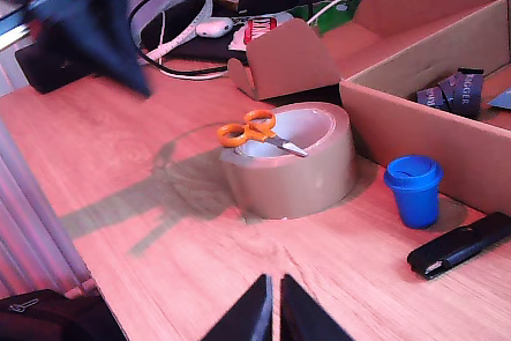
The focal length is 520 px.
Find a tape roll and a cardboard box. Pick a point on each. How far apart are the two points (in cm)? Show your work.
Tape roll: pixel (288, 178), depth ≈ 38.5 cm
Cardboard box: pixel (490, 108), depth ≈ 46.2 cm
Difference in the image plane ≈ 19.0 cm
Depth difference = 46.2 - 38.5 = 7.7 cm
Total distance = √(difference in the image plane² + depth difference²) = √(19.0² + 7.7²) = 20.5 cm
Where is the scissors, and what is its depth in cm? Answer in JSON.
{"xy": [258, 130], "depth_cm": 42.8}
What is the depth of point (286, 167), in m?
0.38
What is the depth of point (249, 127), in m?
0.44
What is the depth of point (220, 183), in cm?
48.6
